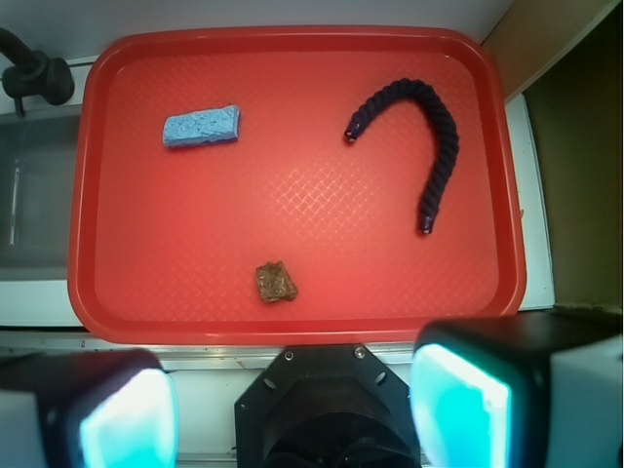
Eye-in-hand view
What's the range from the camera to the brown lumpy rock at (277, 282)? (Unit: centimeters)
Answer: 28.2 centimeters
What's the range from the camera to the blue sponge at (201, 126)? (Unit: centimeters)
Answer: 29.8 centimeters
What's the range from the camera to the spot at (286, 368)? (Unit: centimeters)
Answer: 26.7 centimeters
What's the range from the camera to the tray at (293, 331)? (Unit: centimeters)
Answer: 27.5 centimeters
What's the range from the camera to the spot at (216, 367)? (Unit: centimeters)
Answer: 28.9 centimeters
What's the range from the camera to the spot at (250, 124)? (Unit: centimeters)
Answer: 30.9 centimeters
